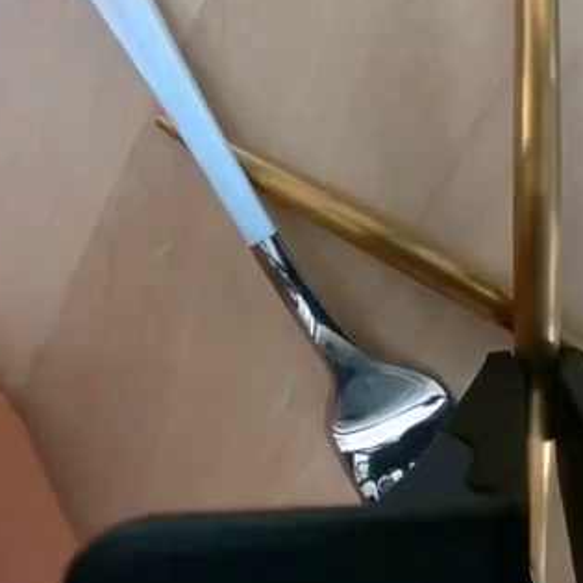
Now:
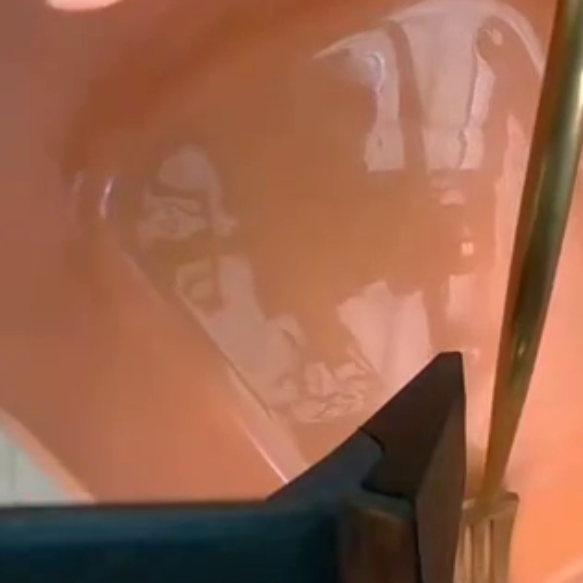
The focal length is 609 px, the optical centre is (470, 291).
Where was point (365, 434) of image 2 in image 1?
on the gripper
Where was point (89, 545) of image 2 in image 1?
on the gripper
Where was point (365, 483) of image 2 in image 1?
on the gripper
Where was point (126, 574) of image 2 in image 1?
on the gripper
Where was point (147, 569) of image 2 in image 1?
on the gripper
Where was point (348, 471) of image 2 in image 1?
on the gripper
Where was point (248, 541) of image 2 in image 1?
on the gripper
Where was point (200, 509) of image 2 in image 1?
on the gripper
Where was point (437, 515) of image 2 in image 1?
on the gripper
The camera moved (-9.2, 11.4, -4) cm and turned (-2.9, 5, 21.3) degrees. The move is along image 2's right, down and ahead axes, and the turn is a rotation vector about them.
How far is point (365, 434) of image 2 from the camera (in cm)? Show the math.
In image 1: it moves with the camera, so can't triangulate
Estimated depth ≈ 7.6 cm
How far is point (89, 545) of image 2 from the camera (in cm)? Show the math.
In image 1: it moves with the camera, so can't triangulate
Estimated depth ≈ 3.5 cm
